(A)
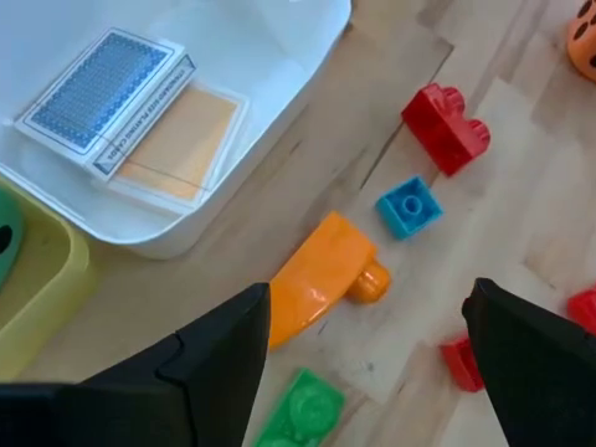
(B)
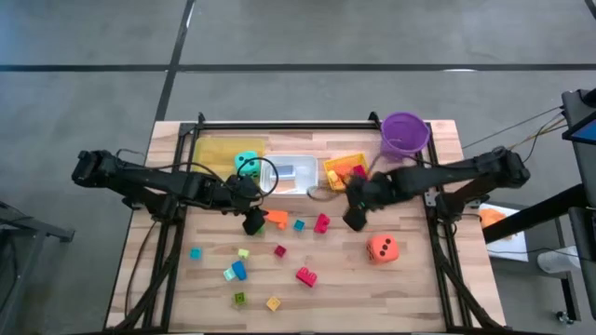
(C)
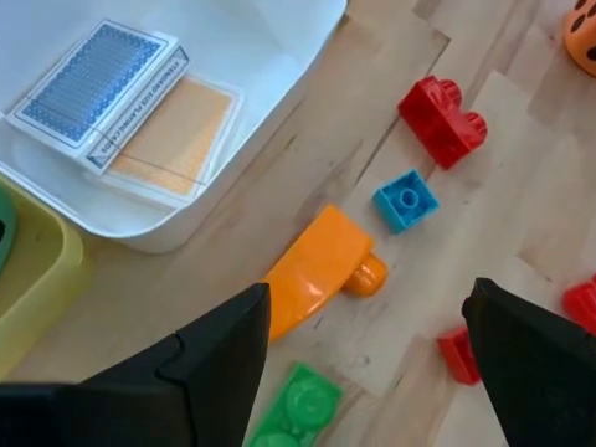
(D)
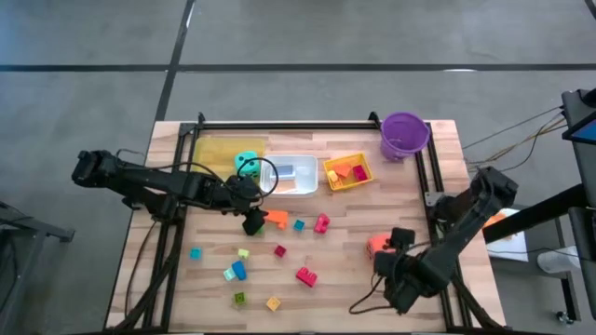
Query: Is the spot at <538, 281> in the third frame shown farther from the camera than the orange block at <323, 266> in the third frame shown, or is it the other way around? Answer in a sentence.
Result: The spot at <538, 281> in the third frame shown is deeper.
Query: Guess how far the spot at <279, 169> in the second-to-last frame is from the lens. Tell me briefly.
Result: 28.3 cm or so.
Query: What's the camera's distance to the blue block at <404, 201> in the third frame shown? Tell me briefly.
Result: Roughly 27.3 cm from the viewpoint.
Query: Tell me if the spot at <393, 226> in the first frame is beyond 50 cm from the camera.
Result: No.
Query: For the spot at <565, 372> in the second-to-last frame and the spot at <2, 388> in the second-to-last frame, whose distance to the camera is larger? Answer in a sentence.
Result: That's the spot at <565, 372> in the second-to-last frame.
